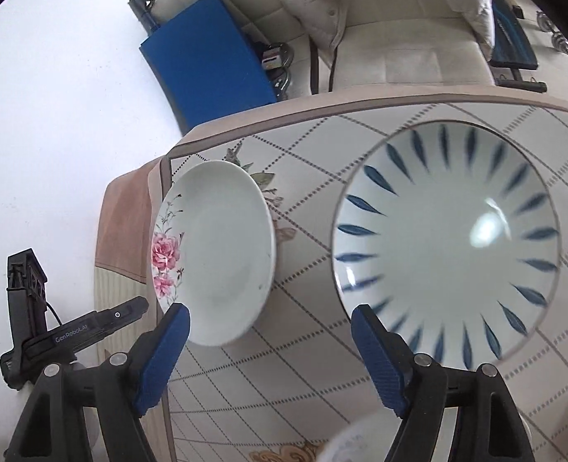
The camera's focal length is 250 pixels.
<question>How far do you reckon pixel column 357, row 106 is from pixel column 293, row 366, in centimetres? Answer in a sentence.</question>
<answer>The straight-line distance between pixel column 357, row 106 and pixel column 293, row 366 is 25.5 cm.</answer>
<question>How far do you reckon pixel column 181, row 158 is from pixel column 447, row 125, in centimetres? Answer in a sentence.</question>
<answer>The straight-line distance between pixel column 181, row 158 and pixel column 447, row 125 is 34.2 cm.</answer>
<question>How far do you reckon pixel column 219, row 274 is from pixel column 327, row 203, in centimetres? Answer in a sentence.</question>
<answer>The straight-line distance between pixel column 219, row 274 and pixel column 327, row 203 is 14.8 cm.</answer>
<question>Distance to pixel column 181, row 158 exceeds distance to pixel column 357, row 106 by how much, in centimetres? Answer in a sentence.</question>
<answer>The offset in depth of pixel column 181, row 158 relative to pixel column 357, row 106 is 13.4 cm.</answer>
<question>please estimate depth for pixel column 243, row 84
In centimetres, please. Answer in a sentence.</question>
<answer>Along the camera's viewing axis, pixel column 243, row 84 is 61.6 cm out.</answer>
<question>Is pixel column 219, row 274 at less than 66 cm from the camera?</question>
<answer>Yep</answer>
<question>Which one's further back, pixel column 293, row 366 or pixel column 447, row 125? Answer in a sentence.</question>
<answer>Depth comparison of pixel column 293, row 366 and pixel column 447, row 125: the farther is pixel column 293, row 366.</answer>
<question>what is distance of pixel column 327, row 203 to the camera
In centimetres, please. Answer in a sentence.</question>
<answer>By my estimate, pixel column 327, row 203 is 22.3 cm from the camera.</answer>
